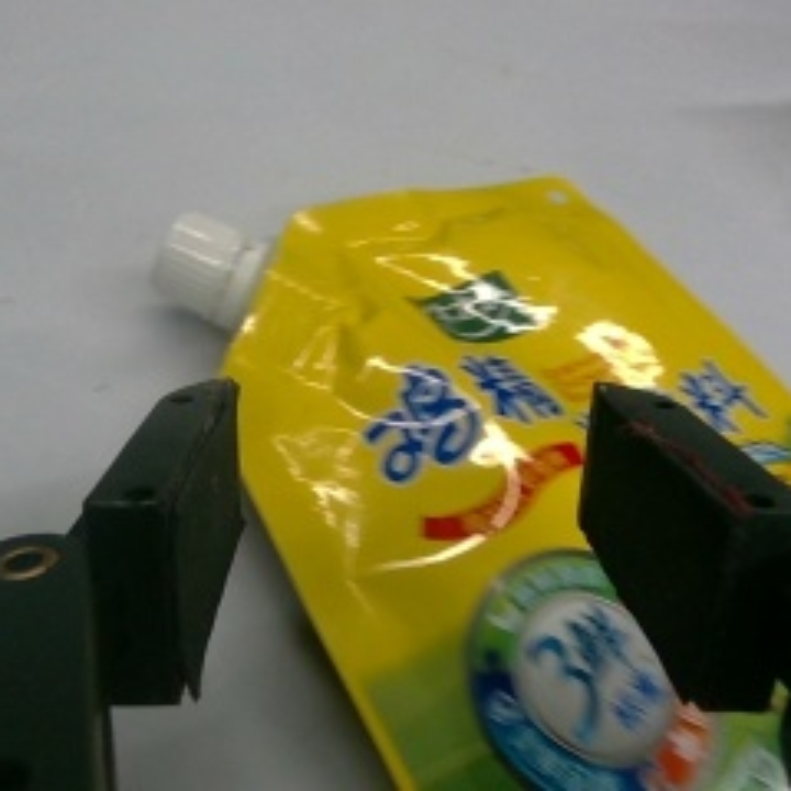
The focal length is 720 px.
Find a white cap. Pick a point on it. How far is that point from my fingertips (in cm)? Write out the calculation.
Where the fingertips would meet: pixel (404, 443), depth ≈ 11.4 cm
White cap: pixel (209, 268), depth ≈ 15.5 cm
Forward = object depth - fingertip depth = 15.5 - 11.4 = 4.1 cm
Right of the fingertips ≈ -3.9 cm
Down from the fingertips ≈ -3.5 cm
Total distance = √(forward² + right² + down²) = √(4.1² + (-3.9)² + (-3.5)²) = 6.7 cm
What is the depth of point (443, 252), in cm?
18.7
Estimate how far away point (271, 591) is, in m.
0.136
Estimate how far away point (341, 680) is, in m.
0.117
